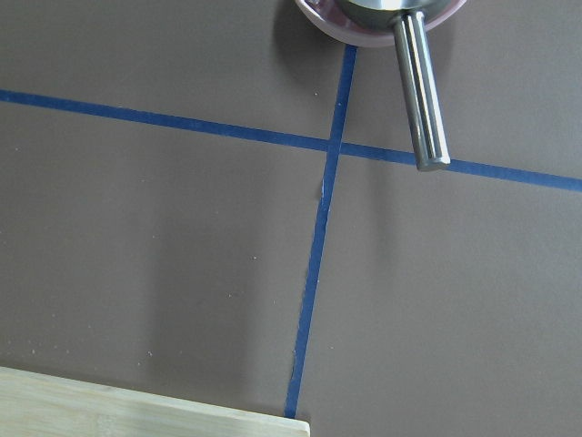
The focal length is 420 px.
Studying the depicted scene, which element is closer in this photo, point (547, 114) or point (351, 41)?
point (351, 41)

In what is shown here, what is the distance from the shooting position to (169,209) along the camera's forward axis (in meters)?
0.363

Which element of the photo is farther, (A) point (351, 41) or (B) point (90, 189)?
(B) point (90, 189)

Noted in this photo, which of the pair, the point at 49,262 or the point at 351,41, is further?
the point at 49,262

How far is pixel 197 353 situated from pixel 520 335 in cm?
27.4

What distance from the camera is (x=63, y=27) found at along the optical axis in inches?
14.30

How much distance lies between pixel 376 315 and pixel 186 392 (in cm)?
17.7

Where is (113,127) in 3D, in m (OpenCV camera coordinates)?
(-0.155, -0.077, 0.363)

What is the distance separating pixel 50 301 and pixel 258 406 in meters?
0.204

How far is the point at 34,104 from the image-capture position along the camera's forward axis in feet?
1.199

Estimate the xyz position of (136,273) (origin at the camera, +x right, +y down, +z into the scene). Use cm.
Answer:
(-13.5, 4.9, 36.5)

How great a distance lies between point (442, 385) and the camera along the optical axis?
0.356 metres

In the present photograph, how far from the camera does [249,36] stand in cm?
35.7

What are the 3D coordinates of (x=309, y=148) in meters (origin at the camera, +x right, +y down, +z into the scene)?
(0.015, -0.058, 0.356)

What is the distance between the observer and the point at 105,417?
0.354 m

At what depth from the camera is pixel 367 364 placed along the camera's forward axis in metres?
0.358

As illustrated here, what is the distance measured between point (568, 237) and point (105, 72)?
1.367ft

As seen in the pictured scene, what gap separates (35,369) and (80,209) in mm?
147

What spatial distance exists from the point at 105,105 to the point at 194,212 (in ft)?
0.395

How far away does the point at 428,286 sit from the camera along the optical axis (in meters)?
0.355

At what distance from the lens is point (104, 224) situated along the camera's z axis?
1.198 feet
